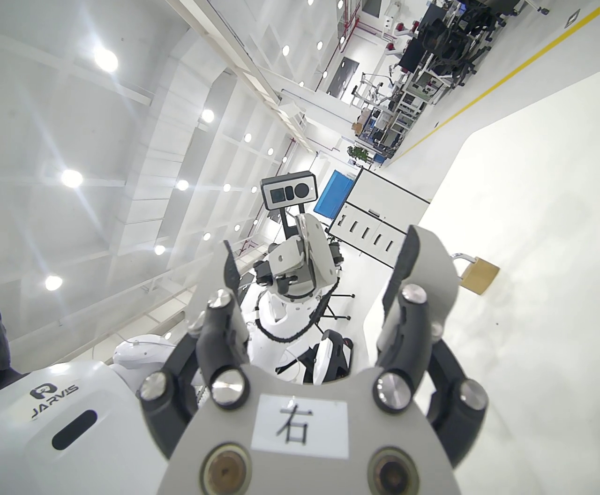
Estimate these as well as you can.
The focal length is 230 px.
Prompt: Depth-wise, the counter at [538, 188] or the spot at pixel [231, 147]: which comes first?
Response: The counter at [538, 188]

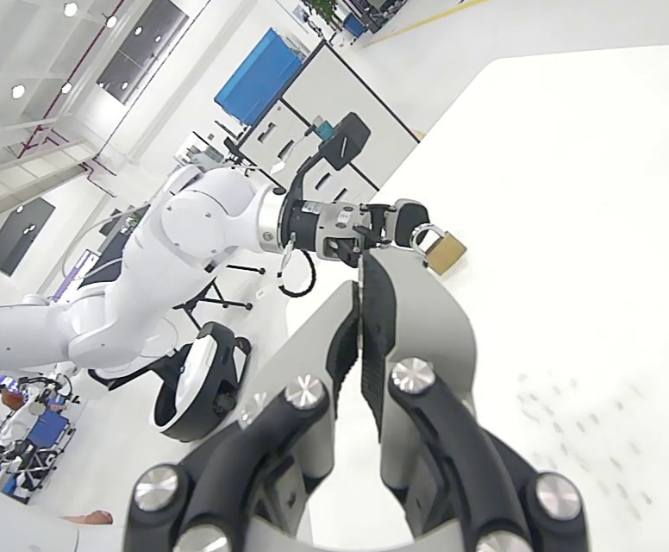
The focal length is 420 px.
Prompt: Depth-wise, the spot at pixel [530, 138] or the spot at pixel [97, 147]: which comes first?
Response: The spot at pixel [530, 138]

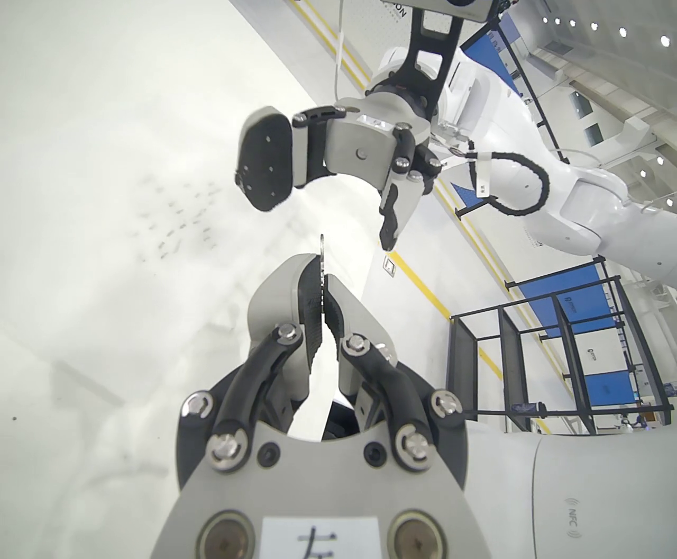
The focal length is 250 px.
Prompt: Depth-wise, the spot at pixel [349, 389] or the spot at pixel [476, 57]: which comes first?
Response: The spot at pixel [349, 389]

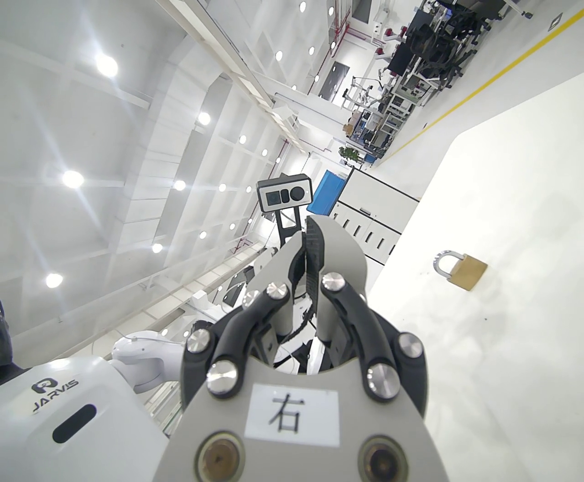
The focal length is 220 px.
Prompt: Depth-wise, the spot at pixel [467, 352] or the spot at pixel [373, 185]: which comes first?
Response: The spot at pixel [467, 352]

